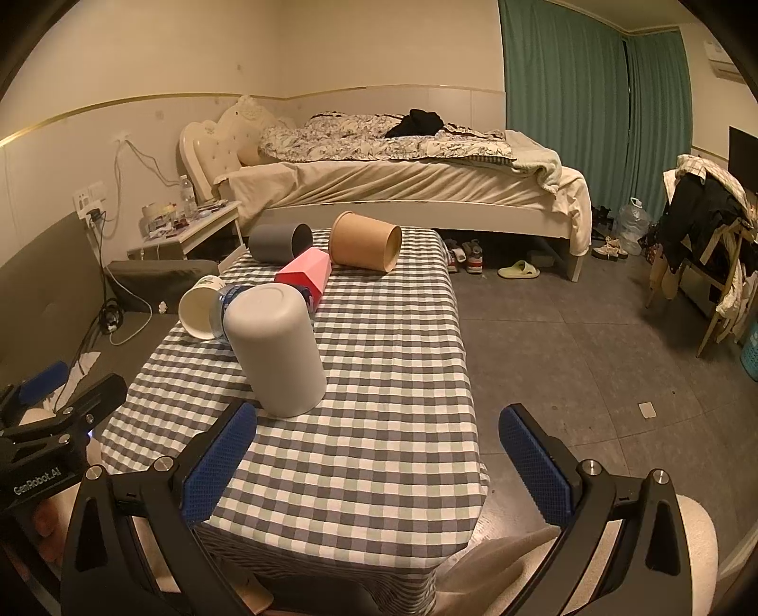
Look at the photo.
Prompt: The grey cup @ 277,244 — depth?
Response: 17.6 in

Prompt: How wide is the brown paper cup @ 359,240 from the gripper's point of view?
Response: 2.9 in

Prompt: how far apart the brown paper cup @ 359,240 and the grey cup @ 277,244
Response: 5.7 in

